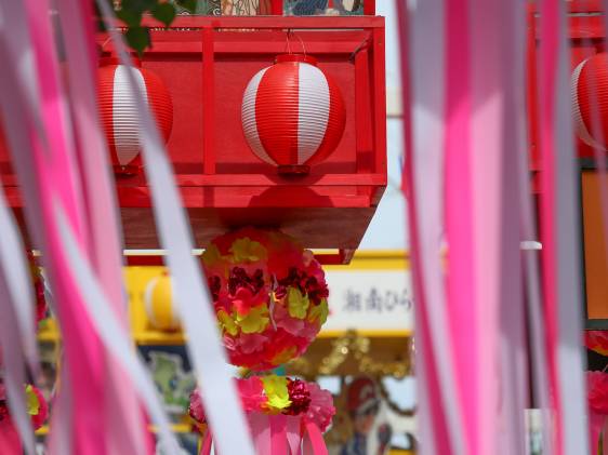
Tell me how wide the red and white paper lantern at pixel [292, 114] is.
Answer:
I'd put it at 0.24 metres.
Tell me how wide the hanging flower ball at pixel [265, 296] is.
Answer:
I'd put it at 0.33 metres.
what length is the lantern top cap at pixel [296, 58]
Answer:
0.10 metres, roughly.
